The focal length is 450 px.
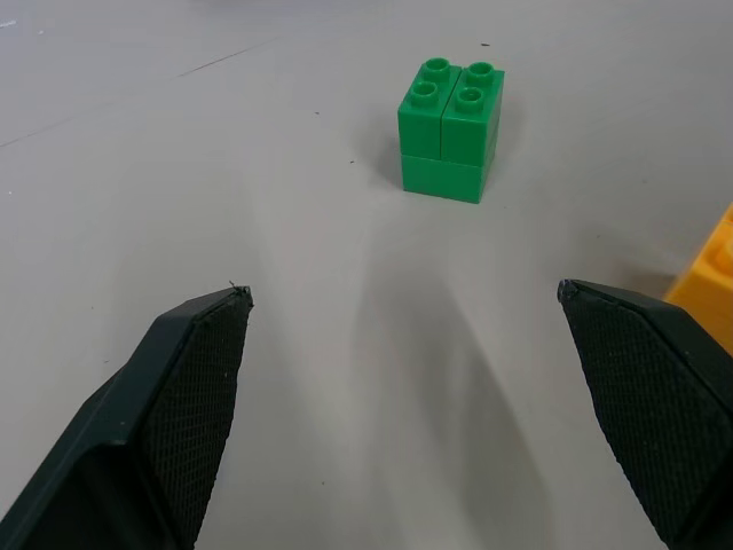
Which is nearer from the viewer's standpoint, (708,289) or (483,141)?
(708,289)

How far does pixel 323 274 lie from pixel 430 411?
0.061m

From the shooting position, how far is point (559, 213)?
0.532 feet

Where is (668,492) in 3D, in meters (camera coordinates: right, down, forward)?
(0.045, 0.032, 0.066)

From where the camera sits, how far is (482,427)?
120 millimetres

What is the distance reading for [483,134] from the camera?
148 mm

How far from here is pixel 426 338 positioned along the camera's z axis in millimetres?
138

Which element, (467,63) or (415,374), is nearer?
(415,374)

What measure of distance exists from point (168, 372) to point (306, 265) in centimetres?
10.1

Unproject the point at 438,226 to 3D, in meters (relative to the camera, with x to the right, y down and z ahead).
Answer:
(0.026, -0.019, 0.167)

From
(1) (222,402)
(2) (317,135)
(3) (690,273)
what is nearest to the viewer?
(1) (222,402)

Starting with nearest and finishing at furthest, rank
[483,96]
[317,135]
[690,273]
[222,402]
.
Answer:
[222,402] → [690,273] → [483,96] → [317,135]

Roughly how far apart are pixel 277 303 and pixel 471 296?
65mm

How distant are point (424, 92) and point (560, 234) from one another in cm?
6.9

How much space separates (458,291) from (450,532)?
0.070 metres

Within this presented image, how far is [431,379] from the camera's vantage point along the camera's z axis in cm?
13.0

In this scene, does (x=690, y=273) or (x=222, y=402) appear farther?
(x=690, y=273)

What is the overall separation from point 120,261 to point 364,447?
12.2 cm

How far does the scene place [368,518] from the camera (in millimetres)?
112

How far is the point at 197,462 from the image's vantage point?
7.1cm

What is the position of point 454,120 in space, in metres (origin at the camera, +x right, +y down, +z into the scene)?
(0.028, -0.051, 0.147)

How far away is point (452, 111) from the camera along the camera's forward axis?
0.150 m

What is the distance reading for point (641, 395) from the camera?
72 millimetres
